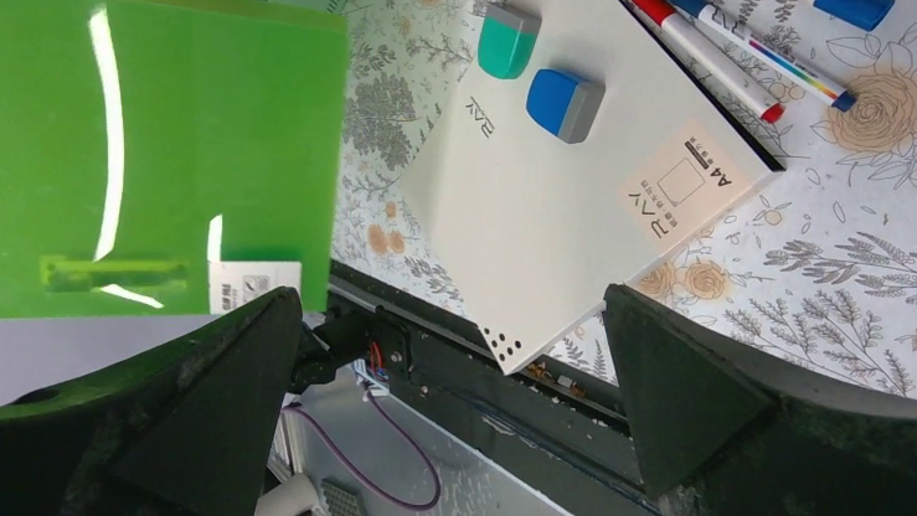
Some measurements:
Question: The book at x=552, y=217 sideways from the fingers: how far? Give it in meters. Return JSON. Positive means right.
Answer: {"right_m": 0.082}

Question: How much left-right adjustment before the fingers are lined up with the green folder? Give it in meters. Return JSON. Use signs: + is right.
Answer: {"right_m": -0.215}

Question: The green folder is how far from the camera? Give it in meters. Return JSON.
Answer: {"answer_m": 0.358}

Question: How far past the fingertips, in the pointing direction, is the book at x=552, y=217? Give it in meters. Return JSON.
Answer: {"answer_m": 0.210}

